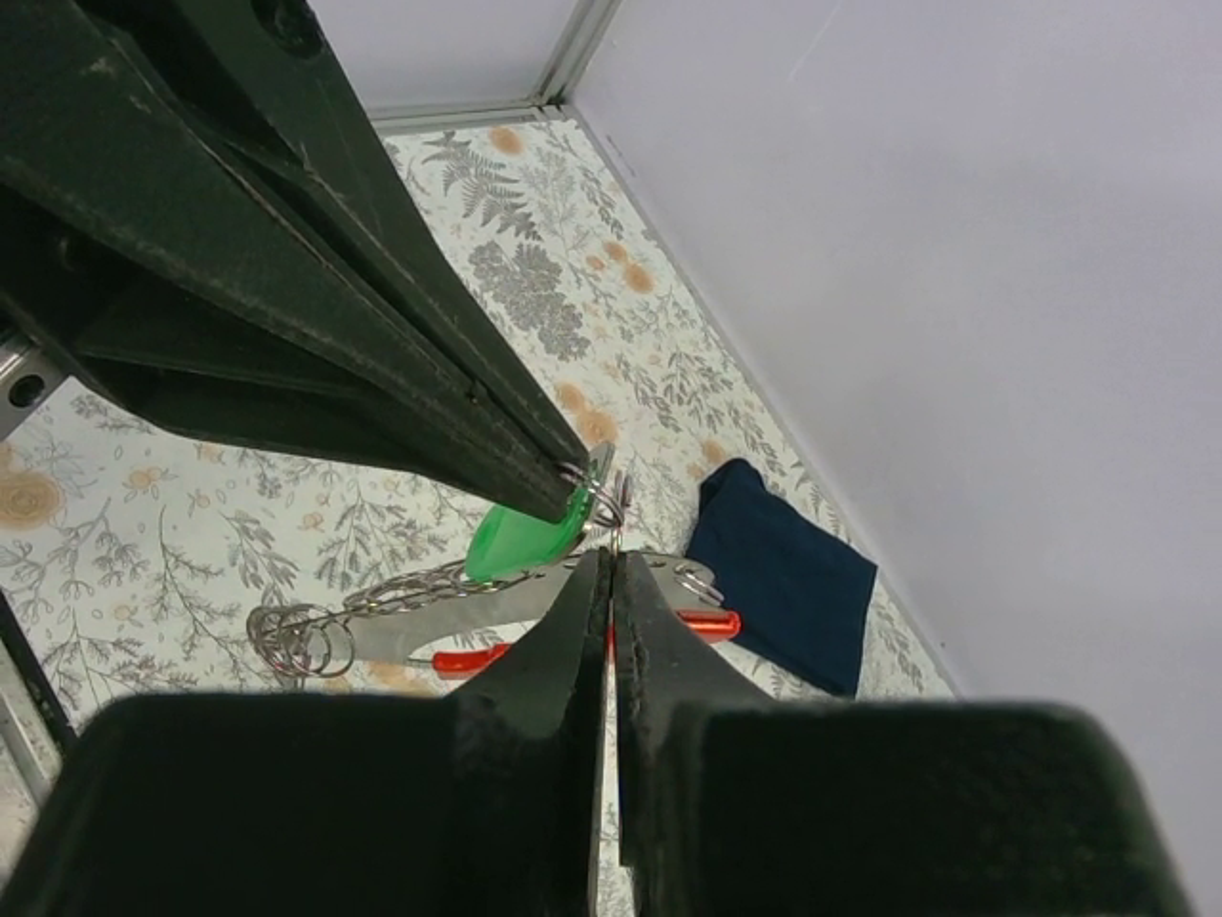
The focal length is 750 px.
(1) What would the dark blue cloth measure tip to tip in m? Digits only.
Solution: 0.219
